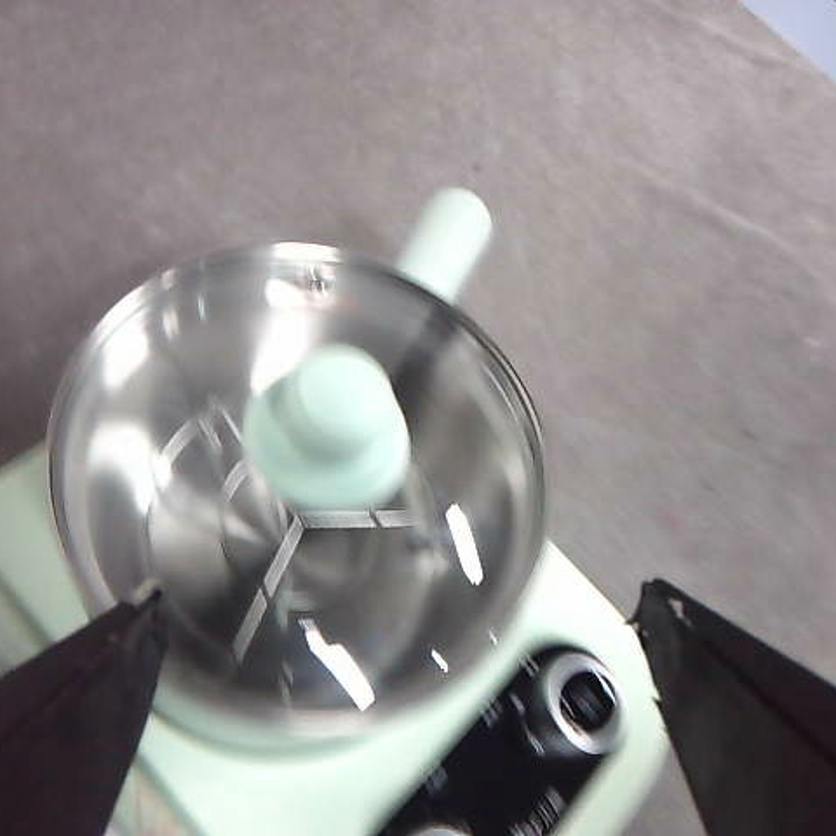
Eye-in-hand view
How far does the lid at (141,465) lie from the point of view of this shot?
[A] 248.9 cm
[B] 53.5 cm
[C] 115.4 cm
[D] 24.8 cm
D
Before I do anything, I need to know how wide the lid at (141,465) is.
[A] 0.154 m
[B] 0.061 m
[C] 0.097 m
A
